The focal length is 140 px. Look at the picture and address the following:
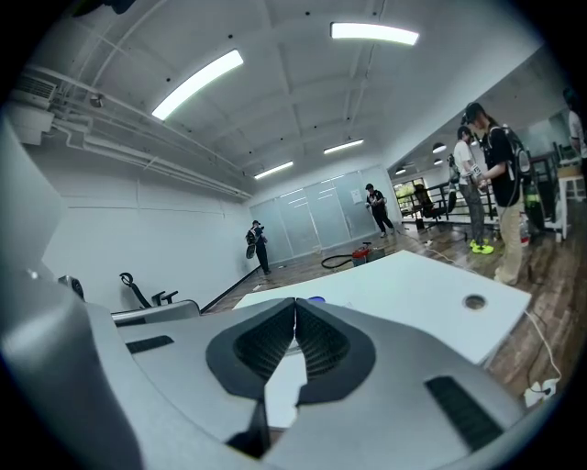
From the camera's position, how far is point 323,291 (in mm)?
532

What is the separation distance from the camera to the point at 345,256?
10.424ft

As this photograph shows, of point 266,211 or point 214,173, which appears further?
point 266,211

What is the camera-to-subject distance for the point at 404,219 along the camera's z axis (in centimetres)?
423.8

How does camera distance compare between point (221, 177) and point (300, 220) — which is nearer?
point (221, 177)

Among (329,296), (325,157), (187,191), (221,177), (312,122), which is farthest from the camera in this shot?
(325,157)

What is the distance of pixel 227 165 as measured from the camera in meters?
3.76

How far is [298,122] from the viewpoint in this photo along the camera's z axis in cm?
311.2

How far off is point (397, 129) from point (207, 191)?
220.34 inches

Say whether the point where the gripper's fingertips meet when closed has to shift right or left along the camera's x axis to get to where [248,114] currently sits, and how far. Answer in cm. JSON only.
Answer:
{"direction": "left", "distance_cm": 101.3}

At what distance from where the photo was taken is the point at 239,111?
2.24m

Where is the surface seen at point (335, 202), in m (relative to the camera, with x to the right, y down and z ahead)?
(1.376, -1.039, 4.553)

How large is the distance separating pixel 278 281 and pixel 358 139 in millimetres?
4177

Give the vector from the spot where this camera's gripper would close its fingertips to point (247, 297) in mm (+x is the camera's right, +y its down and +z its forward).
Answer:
(-246, 293, 569)

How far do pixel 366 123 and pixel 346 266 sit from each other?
4.22 metres

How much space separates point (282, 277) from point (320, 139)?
429.3 centimetres

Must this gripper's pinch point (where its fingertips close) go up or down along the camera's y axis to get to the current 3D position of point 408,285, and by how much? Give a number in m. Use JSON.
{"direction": "down", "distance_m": 0.115}

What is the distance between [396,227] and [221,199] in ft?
19.09

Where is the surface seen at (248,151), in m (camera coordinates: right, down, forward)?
(-1.407, -2.469, 3.704)

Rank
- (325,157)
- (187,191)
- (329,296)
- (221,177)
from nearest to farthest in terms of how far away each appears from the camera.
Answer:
(329,296) < (187,191) < (221,177) < (325,157)

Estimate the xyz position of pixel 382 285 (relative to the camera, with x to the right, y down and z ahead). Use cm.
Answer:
(30.5, 18.4, 41.6)

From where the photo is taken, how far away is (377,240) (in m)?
3.48

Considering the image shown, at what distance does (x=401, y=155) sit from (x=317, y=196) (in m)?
2.93

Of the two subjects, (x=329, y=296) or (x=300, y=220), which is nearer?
(x=329, y=296)

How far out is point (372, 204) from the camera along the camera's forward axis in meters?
3.62

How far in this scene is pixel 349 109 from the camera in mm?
2862

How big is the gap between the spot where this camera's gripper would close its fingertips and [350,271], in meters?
0.60
